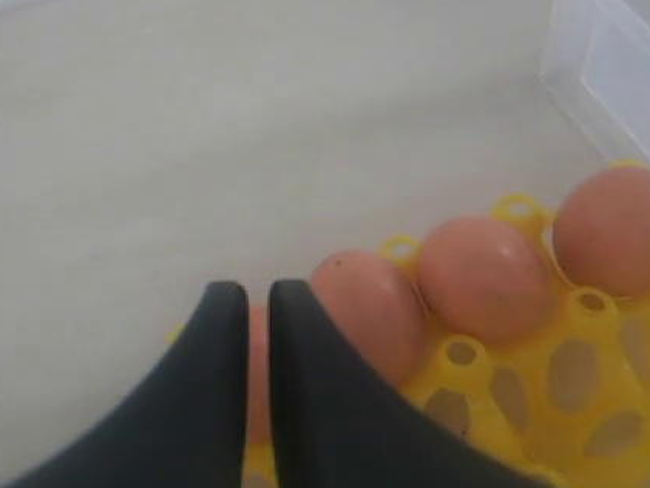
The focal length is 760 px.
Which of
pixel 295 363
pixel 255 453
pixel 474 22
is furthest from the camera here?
pixel 474 22

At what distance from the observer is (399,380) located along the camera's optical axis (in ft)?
0.866

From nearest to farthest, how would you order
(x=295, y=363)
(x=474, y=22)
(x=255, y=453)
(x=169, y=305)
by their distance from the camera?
(x=295, y=363) → (x=255, y=453) → (x=169, y=305) → (x=474, y=22)

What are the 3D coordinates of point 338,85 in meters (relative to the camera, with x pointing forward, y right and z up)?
(0.416, 0.008, 0.087)

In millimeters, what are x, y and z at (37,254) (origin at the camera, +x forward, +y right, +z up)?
(376, -144, -5)

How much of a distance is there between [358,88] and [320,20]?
67 millimetres

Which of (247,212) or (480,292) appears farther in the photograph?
(247,212)

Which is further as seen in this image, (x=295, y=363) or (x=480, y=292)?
(x=480, y=292)

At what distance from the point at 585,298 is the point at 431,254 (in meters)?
0.056

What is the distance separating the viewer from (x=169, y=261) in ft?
1.187

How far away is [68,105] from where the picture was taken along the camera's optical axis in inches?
17.24

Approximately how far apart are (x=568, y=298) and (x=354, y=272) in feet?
0.249

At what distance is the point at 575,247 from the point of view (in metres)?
0.281

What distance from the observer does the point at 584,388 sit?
0.274m

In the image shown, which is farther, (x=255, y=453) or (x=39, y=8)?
(x=39, y=8)

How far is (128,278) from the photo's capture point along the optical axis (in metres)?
0.360

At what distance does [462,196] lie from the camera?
0.361 m

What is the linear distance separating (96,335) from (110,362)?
16 mm

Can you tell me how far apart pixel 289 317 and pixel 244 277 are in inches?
9.88

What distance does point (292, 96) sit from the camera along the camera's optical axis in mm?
416

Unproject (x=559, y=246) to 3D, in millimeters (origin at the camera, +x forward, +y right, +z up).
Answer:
(286, 84, 0)

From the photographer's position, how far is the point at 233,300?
0.356ft

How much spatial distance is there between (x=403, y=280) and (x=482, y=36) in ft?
0.686
